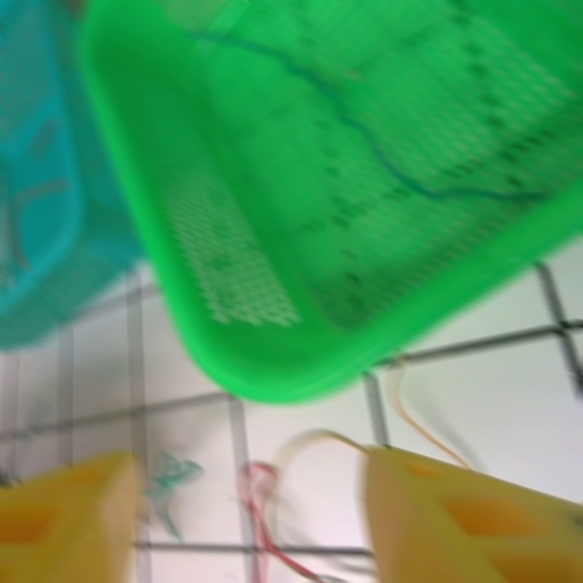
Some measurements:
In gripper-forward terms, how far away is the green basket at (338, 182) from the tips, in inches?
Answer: 9.9
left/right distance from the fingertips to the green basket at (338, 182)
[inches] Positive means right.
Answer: +2.4
